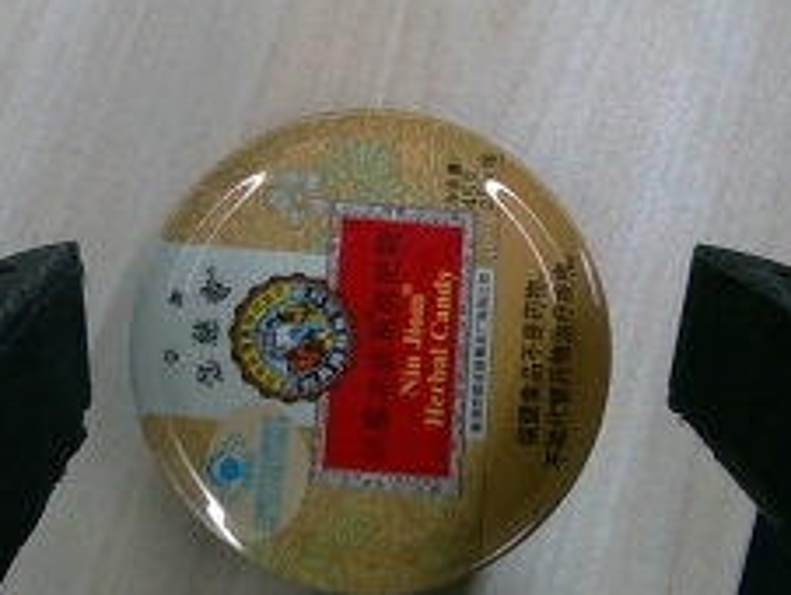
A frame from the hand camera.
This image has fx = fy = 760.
What's the actual width across the round gold candy tin located at (372, 316)? Give it in m. Roughly is fine. Number only.
Answer:
0.07
What's the z-distance of the round gold candy tin located at (372, 316) from the camera? Give it in m. Roughly is fine. Number only.
Answer:
0.11
